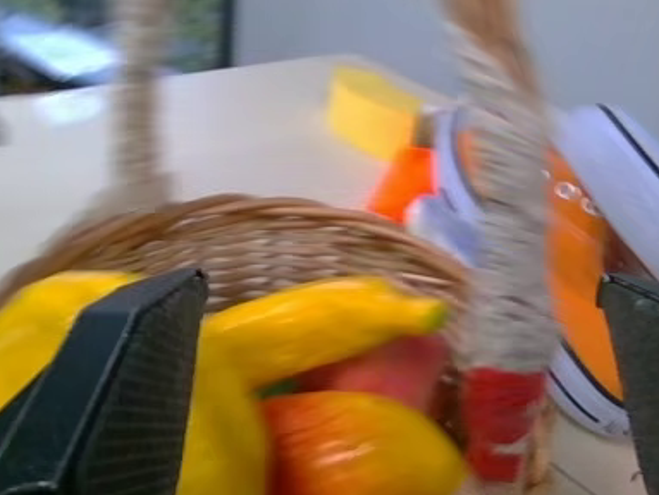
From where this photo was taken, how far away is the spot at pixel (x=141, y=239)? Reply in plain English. That's 27.6 cm.
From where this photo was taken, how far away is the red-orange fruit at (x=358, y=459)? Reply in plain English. That's 20.6 cm.
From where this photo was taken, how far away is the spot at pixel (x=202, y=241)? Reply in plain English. That's 29.3 cm.
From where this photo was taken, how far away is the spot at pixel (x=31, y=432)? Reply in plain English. That's 6.2 cm.
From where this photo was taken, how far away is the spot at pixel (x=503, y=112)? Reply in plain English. That's 13.0 cm.
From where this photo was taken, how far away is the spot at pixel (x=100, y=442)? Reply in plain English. That's 6.3 cm.
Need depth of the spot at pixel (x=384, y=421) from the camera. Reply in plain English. Estimated at 21.7 cm.
